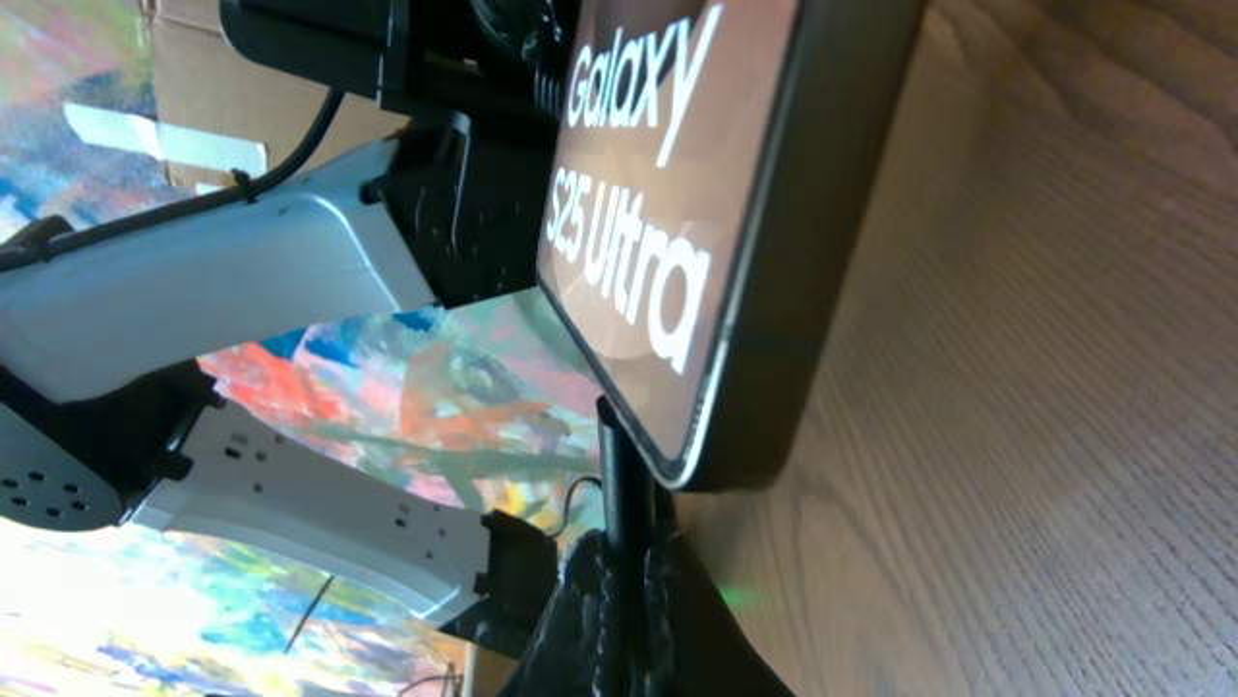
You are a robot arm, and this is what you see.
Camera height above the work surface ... 0.20 meters.
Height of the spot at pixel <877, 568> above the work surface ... 0.00 meters.
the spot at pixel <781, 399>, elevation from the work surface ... 0.18 meters.
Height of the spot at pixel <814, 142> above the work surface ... 0.18 meters.
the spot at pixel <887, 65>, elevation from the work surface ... 0.18 meters.
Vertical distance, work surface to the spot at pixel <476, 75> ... 0.21 meters.
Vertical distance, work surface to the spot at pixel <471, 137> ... 0.21 meters.
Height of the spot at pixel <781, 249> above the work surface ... 0.18 meters.
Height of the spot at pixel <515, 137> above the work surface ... 0.19 meters.
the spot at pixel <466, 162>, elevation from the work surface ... 0.21 meters.
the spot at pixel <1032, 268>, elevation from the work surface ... 0.00 meters.
